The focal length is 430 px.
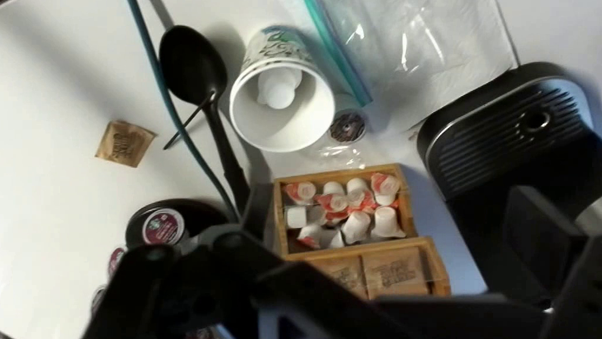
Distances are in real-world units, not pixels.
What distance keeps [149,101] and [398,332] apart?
46.7 cm

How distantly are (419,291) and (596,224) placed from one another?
0.176 m

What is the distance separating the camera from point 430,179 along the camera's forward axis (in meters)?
0.563

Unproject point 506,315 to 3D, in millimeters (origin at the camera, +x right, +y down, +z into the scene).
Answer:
(43, 31, 92)

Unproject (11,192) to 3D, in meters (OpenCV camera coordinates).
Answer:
(-0.370, 0.029, 0.559)

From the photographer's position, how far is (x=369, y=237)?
1.873ft

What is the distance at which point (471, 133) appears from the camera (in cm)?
50.7

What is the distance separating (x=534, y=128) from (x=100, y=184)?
1.787ft

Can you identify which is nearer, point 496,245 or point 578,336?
point 578,336

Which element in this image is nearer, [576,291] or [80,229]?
[576,291]

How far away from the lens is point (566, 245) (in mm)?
124

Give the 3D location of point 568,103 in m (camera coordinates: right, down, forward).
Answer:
(0.309, -0.077, 0.492)

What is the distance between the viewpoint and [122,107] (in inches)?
19.37

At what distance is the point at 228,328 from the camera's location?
0.115m

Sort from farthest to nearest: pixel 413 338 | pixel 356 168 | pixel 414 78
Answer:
pixel 356 168 > pixel 414 78 > pixel 413 338

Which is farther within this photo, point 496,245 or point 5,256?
point 5,256

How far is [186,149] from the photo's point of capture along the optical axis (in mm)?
537

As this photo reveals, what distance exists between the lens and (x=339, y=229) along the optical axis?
584 mm

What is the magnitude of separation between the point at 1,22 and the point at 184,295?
438 mm

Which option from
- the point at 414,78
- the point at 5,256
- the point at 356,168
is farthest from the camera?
the point at 5,256

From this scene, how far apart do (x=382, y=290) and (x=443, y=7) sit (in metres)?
0.305

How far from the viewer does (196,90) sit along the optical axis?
1.521 ft

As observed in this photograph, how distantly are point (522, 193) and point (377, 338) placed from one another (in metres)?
0.098
